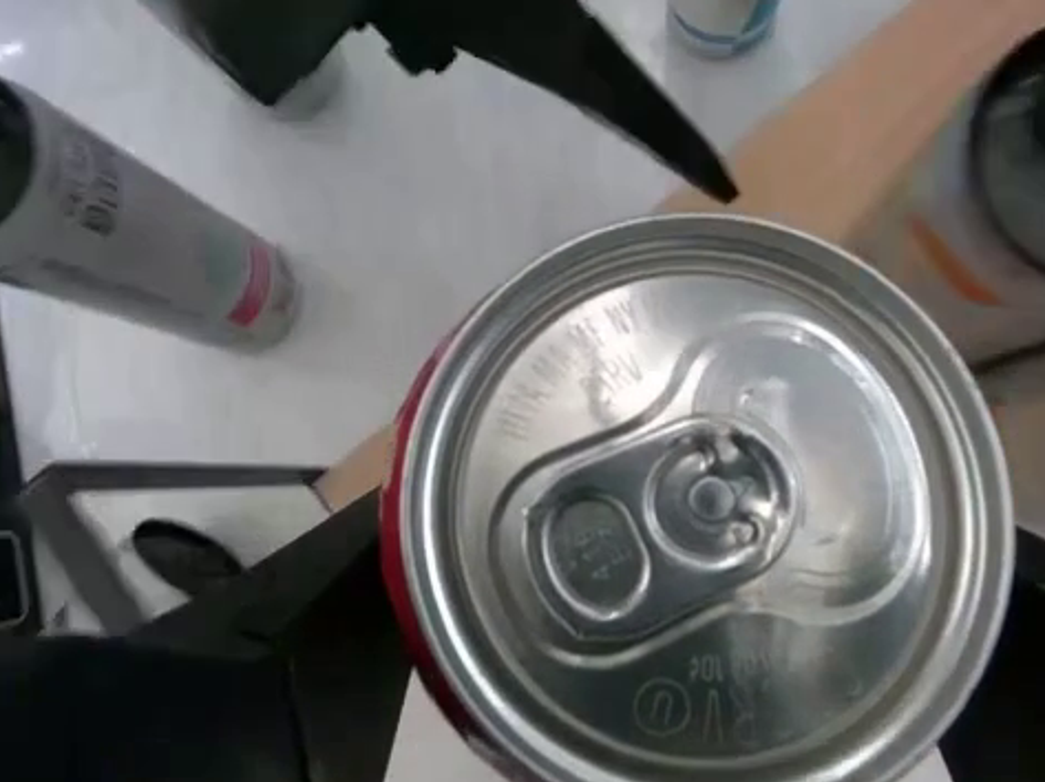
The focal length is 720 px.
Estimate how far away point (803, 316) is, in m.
0.07
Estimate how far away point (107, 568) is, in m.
0.16
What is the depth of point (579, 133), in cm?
34.3
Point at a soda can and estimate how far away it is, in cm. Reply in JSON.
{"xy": [694, 509], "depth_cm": 6.9}
